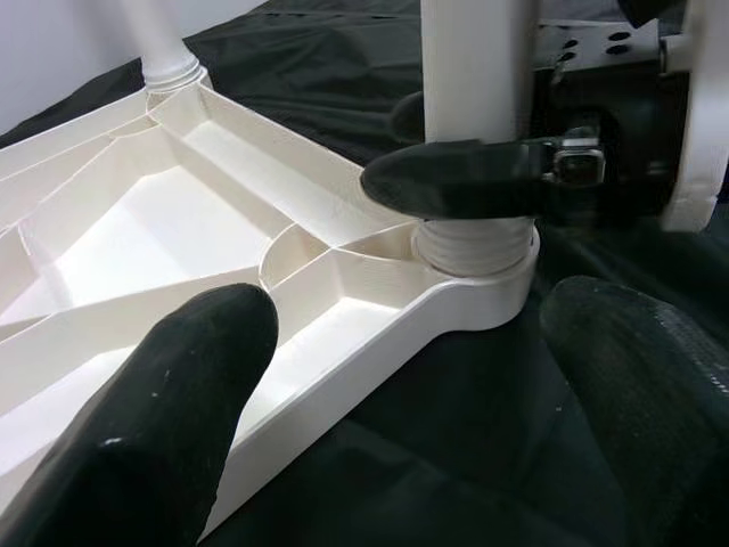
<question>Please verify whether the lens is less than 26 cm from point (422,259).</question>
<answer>yep</answer>
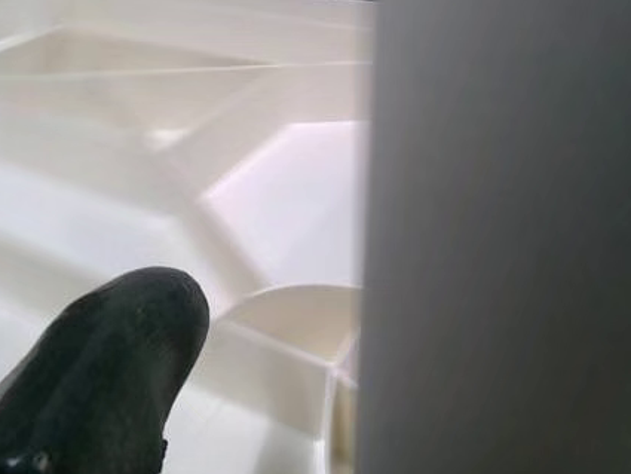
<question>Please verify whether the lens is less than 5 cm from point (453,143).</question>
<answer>nope</answer>
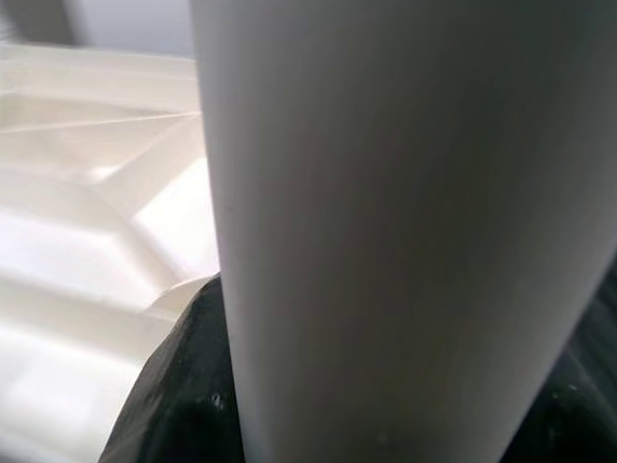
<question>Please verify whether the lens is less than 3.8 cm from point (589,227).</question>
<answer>nope</answer>
